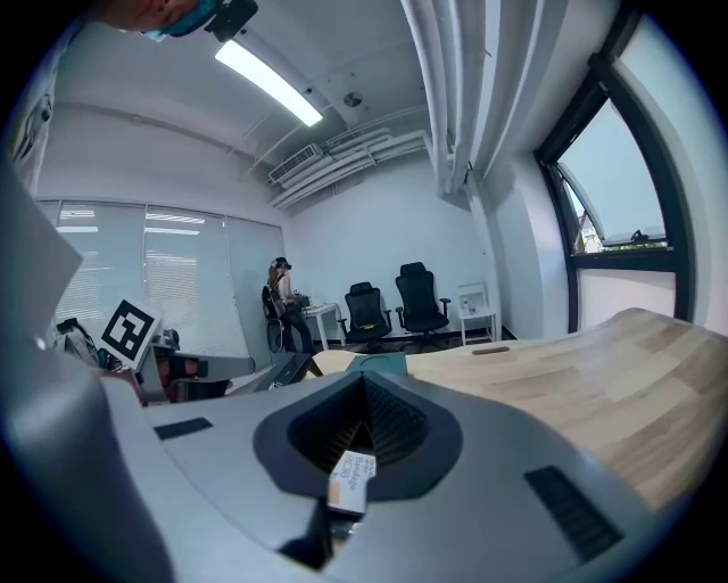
Please tell me the depth of the spot at (306, 368) as seen from the camera. Tell me briefly.

Its depth is about 47 cm.

Range to the spot at (298, 326)? Tell me briefly.

Its depth is about 233 cm.

Judging from the image, how far is the spot at (273, 157) from the spot at (298, 326)? Tell me briefly.

Roughly 285 cm.

